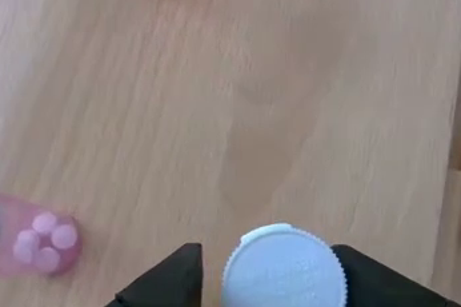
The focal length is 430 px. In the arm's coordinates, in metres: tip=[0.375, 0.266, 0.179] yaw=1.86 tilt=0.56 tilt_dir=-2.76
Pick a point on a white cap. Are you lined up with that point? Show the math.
White cap: pixel (283, 274)
Going straight down, the gripper lands at: (274, 265)
Offset right in the image ≈ 0.001 m
Offset up in the image ≈ -0.002 m
Image right, in the arm's axes = (cos(yaw), sin(yaw)) = (cos(1.86), sin(1.86)) = (-0.285, 0.958)
Image up, in the arm's axes = (-sin(yaw), cos(yaw)) = (-0.958, -0.285)
Move = offset right × image right + offset up × image up = 0.001 × (-0.285, 0.958) + (-0.002) × (-0.958, -0.285) = (0.002, 0.002) m
Goal = tip + move = (0.375, 0.266) + (0.002, 0.002) = (0.377, 0.268) m
Distance to move = √(0.002² + 0.002²) = 0.003 m
Lined up (within 0.02 m)? 0.003 < 0.02, so yes
